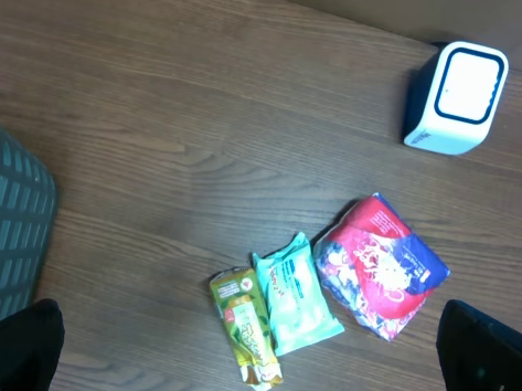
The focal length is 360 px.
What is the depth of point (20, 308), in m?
0.383
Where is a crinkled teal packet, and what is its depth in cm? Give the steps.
Position in the image: (305, 324)
Opposite edges: (274, 253), (310, 343)
Apparent size = sqrt((310 - 274)**2 + (343 - 253)**2) = 97 px
True size ~ 11.6 cm
Depth = focal length * true size / apparent size = 360 * 11.6 / 97 = 43.1 cm
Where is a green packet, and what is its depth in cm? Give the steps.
Position in the image: (234, 285)
Opposite edges: (228, 336), (268, 322)
Apparent size = sqrt((268 - 228)**2 + (336 - 322)**2) = 42 px
True size ~ 4.8 cm
Depth = focal length * true size / apparent size = 360 * 4.8 / 42 = 41.1 cm
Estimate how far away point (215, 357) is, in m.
0.443
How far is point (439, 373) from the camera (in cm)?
8.4
